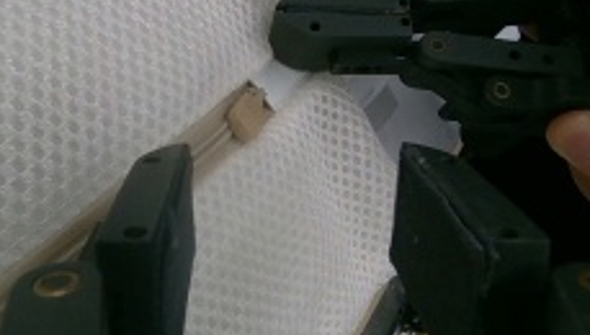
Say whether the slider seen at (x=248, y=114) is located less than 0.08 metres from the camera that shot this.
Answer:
no
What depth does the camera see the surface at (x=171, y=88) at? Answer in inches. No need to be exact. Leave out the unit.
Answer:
6
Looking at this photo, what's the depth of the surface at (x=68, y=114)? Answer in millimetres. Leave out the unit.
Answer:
121
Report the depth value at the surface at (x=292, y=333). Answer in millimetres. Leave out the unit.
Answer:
157
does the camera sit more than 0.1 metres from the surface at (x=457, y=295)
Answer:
no
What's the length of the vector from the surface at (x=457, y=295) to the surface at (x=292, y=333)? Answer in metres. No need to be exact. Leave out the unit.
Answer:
0.09
